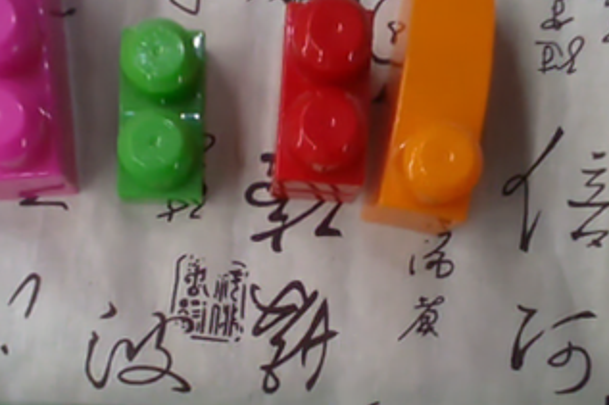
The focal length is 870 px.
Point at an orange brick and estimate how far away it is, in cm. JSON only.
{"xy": [435, 158], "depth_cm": 28.1}
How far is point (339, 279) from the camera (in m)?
0.33
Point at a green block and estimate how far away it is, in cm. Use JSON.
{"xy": [162, 133], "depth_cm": 29.4}
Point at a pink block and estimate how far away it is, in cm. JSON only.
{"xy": [2, 29], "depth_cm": 27.5}
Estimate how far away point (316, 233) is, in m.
0.33
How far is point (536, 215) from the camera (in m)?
0.34
